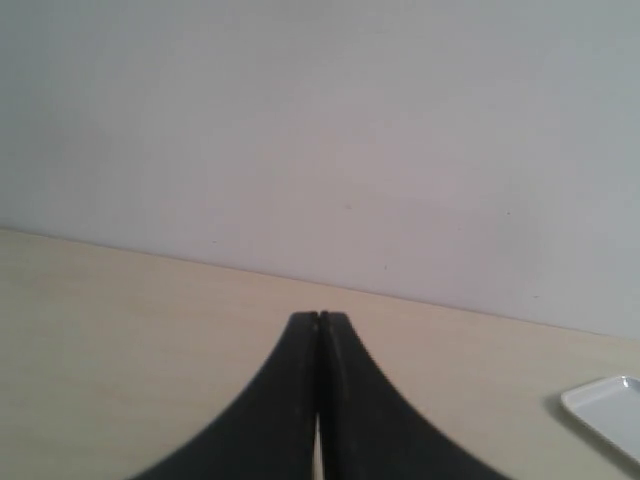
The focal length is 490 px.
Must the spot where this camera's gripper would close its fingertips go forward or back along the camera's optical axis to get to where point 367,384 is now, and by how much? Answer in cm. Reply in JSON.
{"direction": "back", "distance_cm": 3.6}

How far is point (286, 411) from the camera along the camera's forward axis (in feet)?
0.246

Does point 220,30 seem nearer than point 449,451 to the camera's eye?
No

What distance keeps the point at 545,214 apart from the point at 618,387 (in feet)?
0.636

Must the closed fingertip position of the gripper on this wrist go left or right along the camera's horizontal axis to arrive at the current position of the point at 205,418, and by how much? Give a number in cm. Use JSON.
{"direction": "left", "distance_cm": 8.6}

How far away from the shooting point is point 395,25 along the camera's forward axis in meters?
0.479

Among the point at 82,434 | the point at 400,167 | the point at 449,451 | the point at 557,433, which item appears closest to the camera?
the point at 449,451

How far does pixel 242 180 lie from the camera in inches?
21.92

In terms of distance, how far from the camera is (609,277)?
0.592 m

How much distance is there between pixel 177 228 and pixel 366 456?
55.0 cm

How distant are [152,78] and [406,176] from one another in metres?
0.288

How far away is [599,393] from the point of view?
49.8 cm

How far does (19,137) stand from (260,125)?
0.262 metres

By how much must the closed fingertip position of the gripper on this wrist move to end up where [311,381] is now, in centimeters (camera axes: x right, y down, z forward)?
(-0.3, -0.3, -3.2)

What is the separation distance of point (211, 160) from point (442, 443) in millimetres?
508

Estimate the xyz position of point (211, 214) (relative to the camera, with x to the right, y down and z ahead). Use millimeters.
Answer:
(-125, -4, 577)

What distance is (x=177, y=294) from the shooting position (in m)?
0.530

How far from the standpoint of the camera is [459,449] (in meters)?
0.066

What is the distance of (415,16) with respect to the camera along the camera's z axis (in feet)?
1.556

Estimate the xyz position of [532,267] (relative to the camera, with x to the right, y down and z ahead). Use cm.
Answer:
(25.5, 5.9, 58.9)

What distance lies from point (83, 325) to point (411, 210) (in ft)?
1.159

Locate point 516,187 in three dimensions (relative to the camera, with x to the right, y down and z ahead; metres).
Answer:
(0.218, -0.033, 0.545)

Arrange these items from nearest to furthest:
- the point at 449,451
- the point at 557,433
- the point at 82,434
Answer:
the point at 449,451 → the point at 82,434 → the point at 557,433

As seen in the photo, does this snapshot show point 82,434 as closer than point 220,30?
Yes

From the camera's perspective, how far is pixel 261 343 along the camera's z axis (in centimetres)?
47.9

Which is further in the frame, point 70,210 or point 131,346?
point 70,210

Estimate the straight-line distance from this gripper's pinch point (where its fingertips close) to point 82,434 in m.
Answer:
0.292
